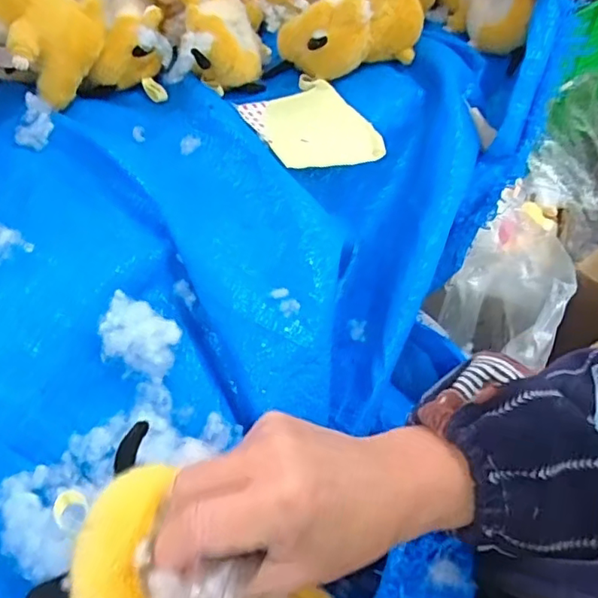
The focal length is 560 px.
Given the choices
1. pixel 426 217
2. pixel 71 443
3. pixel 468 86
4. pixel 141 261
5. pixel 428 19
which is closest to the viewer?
pixel 71 443

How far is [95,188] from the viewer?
1.359 ft

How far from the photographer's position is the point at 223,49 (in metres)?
0.469

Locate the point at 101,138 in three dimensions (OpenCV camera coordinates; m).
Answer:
(-0.157, -0.127, 0.423)

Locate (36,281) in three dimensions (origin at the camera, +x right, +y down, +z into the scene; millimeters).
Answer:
(-168, -11, 346)

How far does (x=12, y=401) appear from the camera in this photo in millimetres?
319

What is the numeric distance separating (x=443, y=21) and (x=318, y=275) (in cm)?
42.2

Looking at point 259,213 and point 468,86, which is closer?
point 259,213

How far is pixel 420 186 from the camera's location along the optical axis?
19.15 inches

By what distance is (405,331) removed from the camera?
417 millimetres

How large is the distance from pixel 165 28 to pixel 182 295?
0.288 m

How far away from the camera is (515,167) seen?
19.66 inches

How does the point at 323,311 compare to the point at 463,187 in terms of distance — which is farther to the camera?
the point at 463,187

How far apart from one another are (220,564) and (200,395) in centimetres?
14.0

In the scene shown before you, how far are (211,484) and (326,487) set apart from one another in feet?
0.156

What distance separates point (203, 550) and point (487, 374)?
6.53 inches

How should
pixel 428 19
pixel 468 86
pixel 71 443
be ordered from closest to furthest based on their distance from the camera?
1. pixel 71 443
2. pixel 468 86
3. pixel 428 19

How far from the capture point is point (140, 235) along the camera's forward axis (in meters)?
0.384

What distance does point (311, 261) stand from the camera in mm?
386

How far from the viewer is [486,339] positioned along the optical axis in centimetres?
76.6

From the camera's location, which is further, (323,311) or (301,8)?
(301,8)

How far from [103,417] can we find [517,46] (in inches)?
21.81

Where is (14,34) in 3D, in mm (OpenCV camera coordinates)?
(-231, -215, 424)
